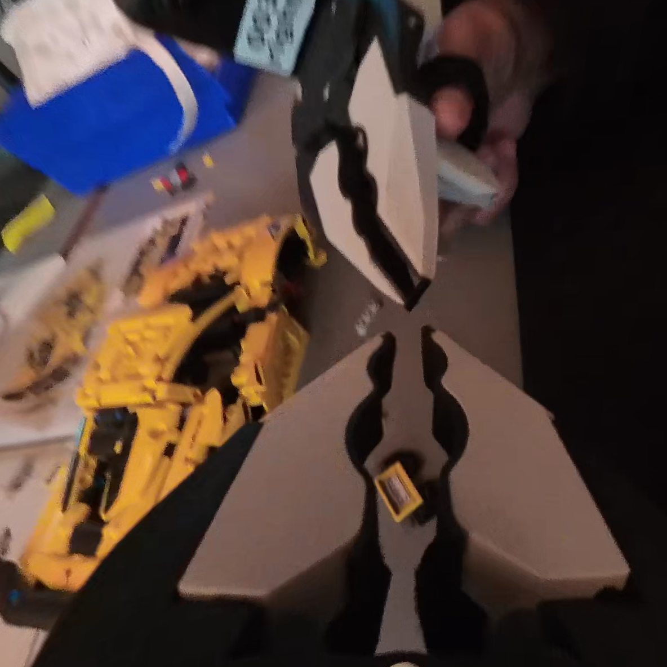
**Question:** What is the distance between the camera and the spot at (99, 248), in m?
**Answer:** About 0.551 m.

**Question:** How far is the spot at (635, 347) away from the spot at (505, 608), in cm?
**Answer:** About 15.7 cm.

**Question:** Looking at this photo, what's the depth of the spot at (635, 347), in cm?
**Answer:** About 17.4 cm.

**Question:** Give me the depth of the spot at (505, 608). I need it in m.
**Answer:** About 0.062 m.

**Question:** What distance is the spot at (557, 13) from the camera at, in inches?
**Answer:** About 8.4 in.

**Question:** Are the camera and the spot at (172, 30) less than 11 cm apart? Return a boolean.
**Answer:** False

